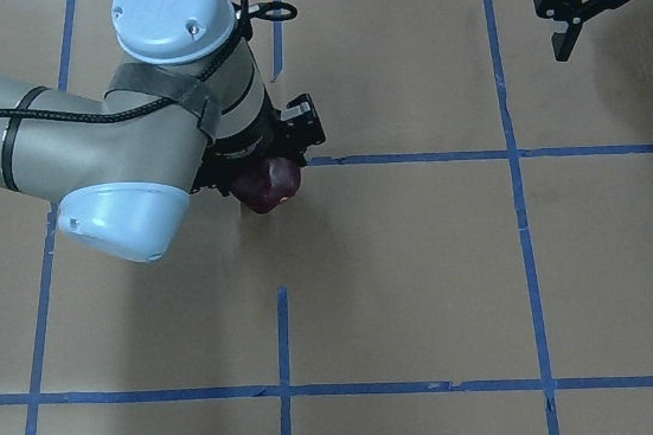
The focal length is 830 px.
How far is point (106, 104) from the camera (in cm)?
54.5
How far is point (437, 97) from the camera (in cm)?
90.6
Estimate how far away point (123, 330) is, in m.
0.821
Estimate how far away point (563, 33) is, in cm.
54.3
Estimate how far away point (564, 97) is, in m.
0.900
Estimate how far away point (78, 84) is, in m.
0.942
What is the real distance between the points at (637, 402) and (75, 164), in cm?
56.6
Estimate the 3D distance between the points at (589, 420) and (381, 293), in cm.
22.1
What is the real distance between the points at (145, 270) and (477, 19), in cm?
46.8
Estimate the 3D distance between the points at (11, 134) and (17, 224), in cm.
35.8
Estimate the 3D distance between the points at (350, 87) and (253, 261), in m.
0.227
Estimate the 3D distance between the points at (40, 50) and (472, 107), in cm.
49.4
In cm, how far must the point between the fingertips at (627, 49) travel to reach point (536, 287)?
31.8
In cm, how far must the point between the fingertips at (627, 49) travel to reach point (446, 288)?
32.9
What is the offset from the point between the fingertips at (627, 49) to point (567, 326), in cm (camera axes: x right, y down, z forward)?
4.5, 23.1, 23.3
